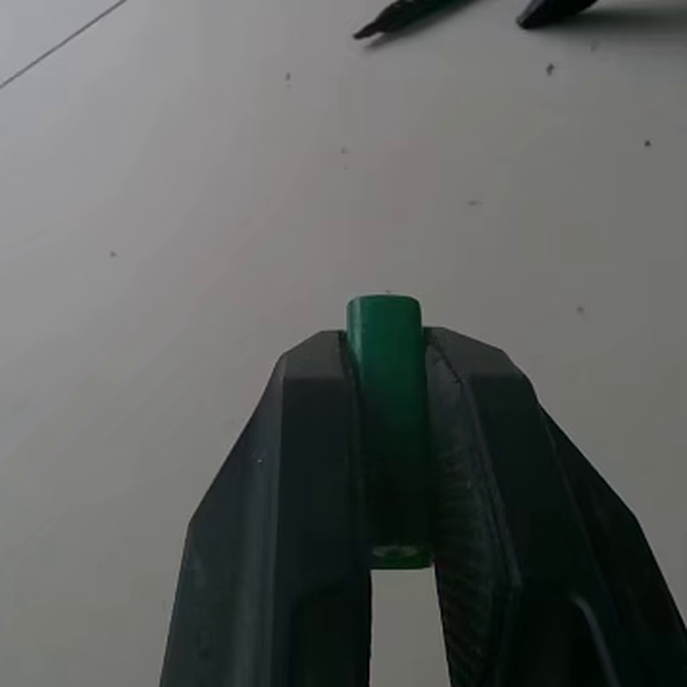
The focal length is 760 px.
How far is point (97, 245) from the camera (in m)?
0.237
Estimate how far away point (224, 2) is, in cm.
31.7
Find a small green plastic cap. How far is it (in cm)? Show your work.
Location: (383, 322)
Endpoints: (383, 297), (400, 568)
Size in pixels = sqrt((400 - 383)^2 + (568 - 297)^2) = 272 px
True size: about 3.2 cm
Distance from the camera = focal length * true size / size in pixels = 760 * 3.2 / 272 = 8.9 cm
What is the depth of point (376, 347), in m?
0.093
